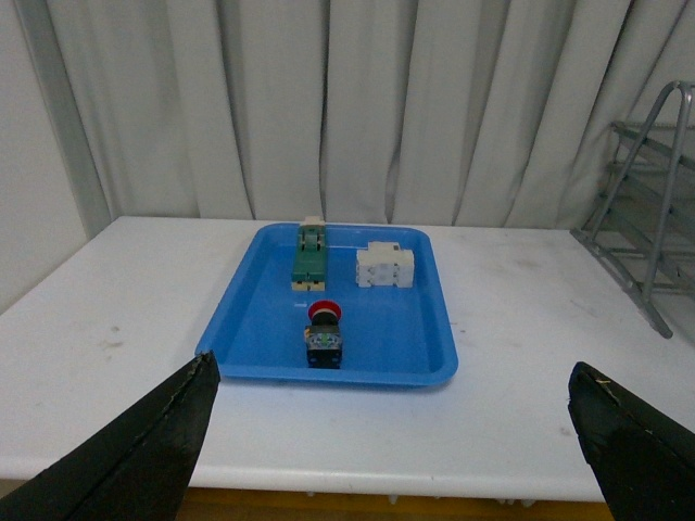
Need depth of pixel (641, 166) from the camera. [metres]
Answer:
0.622 m
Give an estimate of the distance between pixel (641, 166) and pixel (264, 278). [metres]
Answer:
0.567 m
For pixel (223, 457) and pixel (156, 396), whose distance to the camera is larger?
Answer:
pixel (223, 457)
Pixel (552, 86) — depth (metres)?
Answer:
0.619 m
